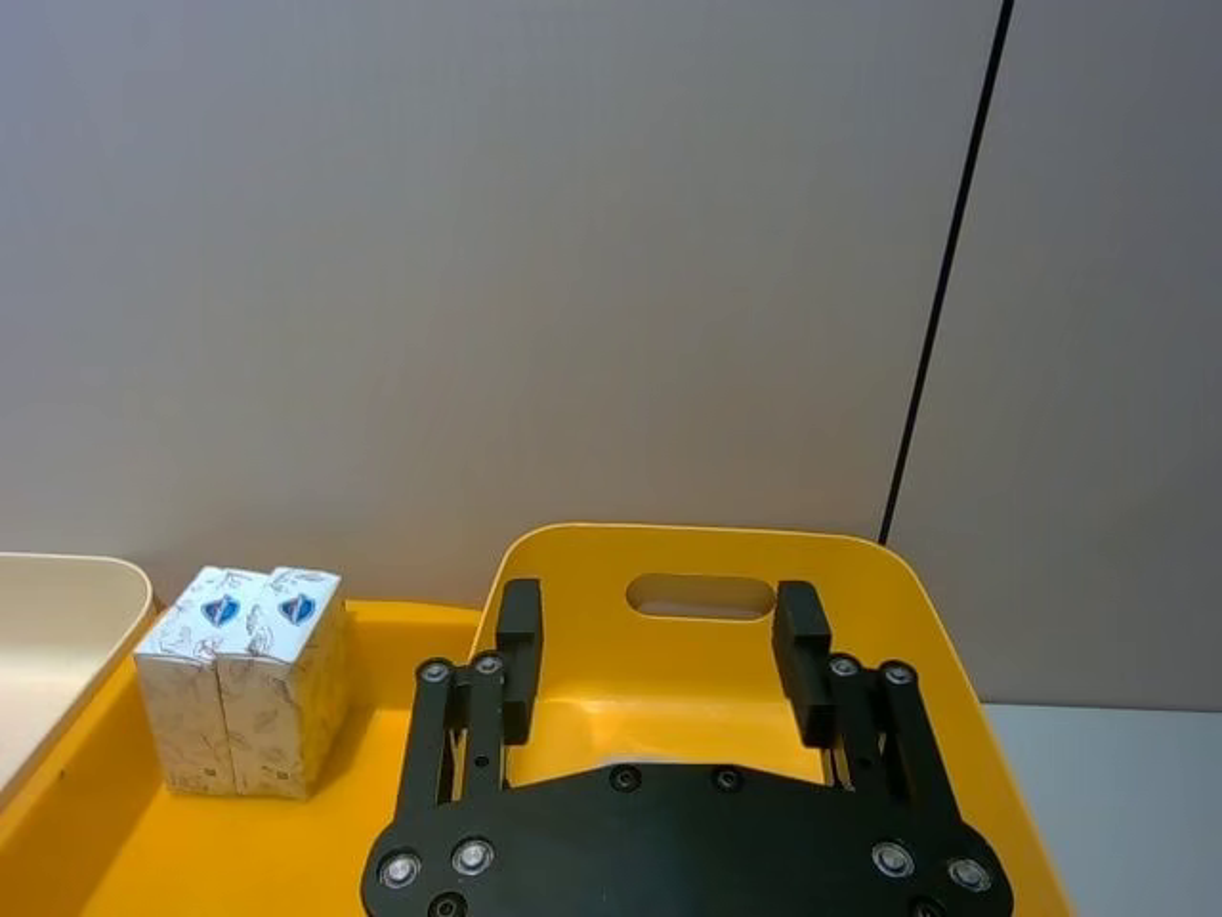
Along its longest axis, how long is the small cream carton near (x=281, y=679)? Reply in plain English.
Measured along its longest side, the small cream carton near (x=281, y=679) is about 11.3 centimetres.
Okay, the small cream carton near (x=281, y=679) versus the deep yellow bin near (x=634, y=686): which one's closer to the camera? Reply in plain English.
In the comparison between the small cream carton near (x=281, y=679) and the deep yellow bin near (x=634, y=686), the closer to the camera is the small cream carton.
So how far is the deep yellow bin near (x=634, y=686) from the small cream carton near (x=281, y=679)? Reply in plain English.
The actual distance between the deep yellow bin near (x=634, y=686) and the small cream carton near (x=281, y=679) is close to 19.5 centimetres.
